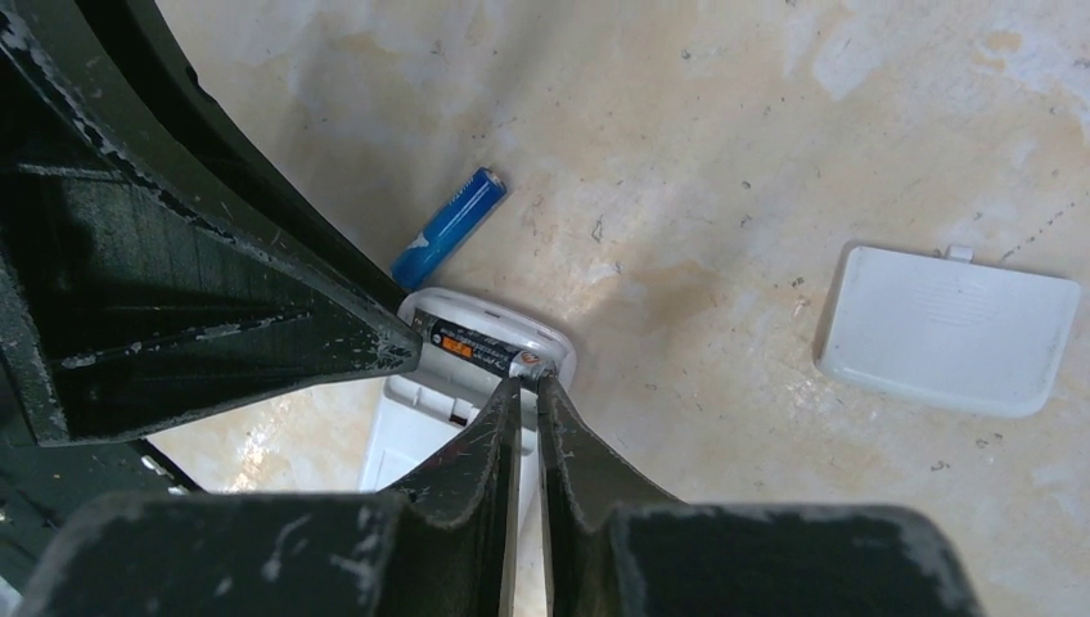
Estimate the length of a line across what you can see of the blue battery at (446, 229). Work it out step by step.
Real size ~ 4.3 cm
Edge pixels: (399, 282), (496, 176)
Size in the image = sqrt((496 - 399)**2 + (282 - 176)**2) = 144 px
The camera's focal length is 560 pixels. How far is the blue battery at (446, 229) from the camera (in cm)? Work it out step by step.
Distance from the camera = focal length * real size / size in the image = 560 * 4.3 / 144 = 16.7 cm
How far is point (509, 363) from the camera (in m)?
0.153
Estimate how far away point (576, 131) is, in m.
0.151
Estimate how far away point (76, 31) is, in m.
0.083
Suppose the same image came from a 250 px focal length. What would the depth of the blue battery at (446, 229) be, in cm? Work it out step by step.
Distance from the camera = focal length * real size / size in the image = 250 * 4.3 / 144 = 7.5 cm
